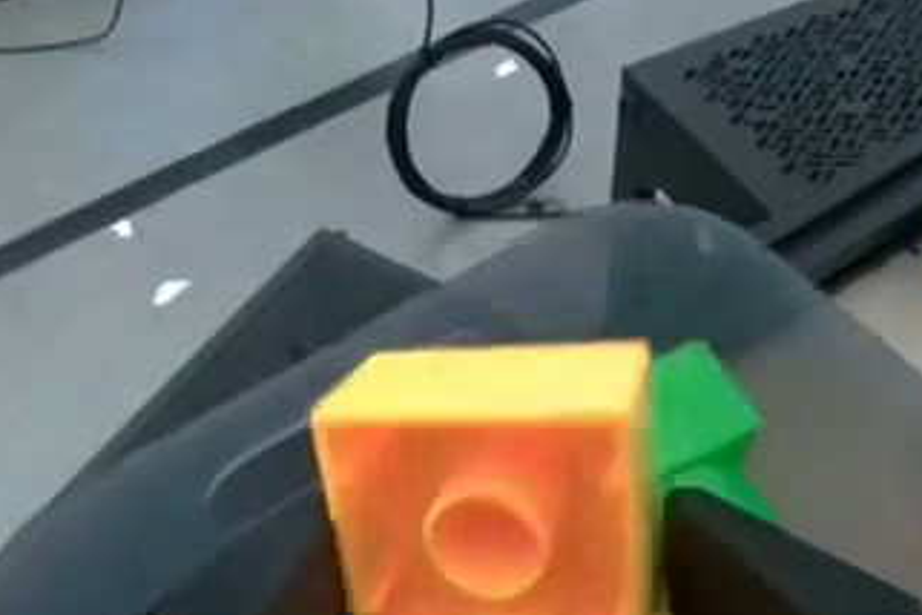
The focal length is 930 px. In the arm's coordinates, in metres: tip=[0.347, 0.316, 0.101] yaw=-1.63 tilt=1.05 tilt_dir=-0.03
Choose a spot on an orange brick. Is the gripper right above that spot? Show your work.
Orange brick: at (483, 547)
Where the gripper would land: (493, 520)
Offset right in the image ≈ -0.001 m
Offset up in the image ≈ -0.010 m
Image right, in the arm's axes = (cos(yaw), sin(yaw)) = (cos(-1.63), sin(-1.63)) = (-0.059, -0.998)
Image up, in the arm's axes = (-sin(yaw), cos(yaw)) = (0.998, -0.059)
Move = offset right * image right + offset up * image up = -0.001 * (-0.059, -0.998) + (-0.010) * (0.998, -0.059) = (-0.010, 0.002) m
Goal = tip + move = (0.347, 0.316) + (-0.010, 0.002) = (0.337, 0.318) m
Length of the move = sqrt((-0.010)^2 + 0.002^2) = 0.010 m
Lined up (within 0.02 m)? 0.010 < 0.02, so yes
